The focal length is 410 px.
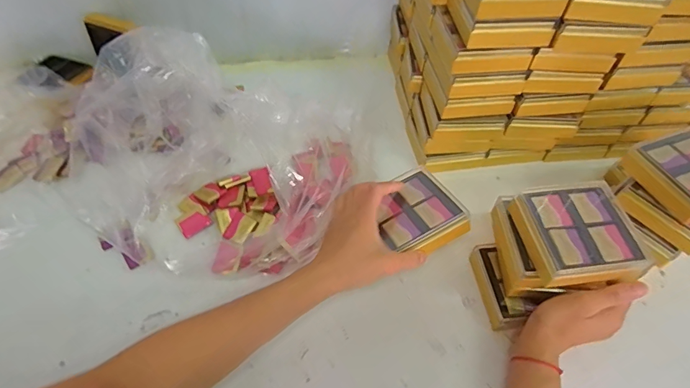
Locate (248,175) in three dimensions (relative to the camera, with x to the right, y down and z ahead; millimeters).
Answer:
(-139, -26, 594)

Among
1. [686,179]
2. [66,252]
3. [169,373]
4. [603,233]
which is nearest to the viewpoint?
[169,373]

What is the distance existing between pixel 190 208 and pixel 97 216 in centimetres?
11.2

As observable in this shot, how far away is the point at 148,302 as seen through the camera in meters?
0.489

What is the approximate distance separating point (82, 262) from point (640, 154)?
2.305 feet

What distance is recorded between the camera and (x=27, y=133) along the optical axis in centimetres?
63.9

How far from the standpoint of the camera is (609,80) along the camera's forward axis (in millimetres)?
534

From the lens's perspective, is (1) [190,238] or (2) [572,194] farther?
(1) [190,238]

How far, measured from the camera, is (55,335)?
1.550 ft

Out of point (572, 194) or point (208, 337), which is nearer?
point (208, 337)

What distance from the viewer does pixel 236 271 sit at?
1.675ft

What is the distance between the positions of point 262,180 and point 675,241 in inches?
20.94

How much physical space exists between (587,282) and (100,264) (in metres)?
0.570

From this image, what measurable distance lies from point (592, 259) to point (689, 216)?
15.8 centimetres

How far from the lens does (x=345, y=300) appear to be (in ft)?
1.610

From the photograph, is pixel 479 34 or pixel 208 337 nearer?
pixel 208 337

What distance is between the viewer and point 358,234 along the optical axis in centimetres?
42.9

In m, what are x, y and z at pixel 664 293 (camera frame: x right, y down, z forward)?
(0.404, 0.126, 0.510)

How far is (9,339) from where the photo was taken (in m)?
0.470

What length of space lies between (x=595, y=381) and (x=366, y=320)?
26.9 centimetres

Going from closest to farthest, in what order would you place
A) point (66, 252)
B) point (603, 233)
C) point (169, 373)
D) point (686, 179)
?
point (169, 373)
point (603, 233)
point (686, 179)
point (66, 252)

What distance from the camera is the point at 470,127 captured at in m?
0.567

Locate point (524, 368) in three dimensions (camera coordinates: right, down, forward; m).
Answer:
(0.181, 0.176, 0.407)
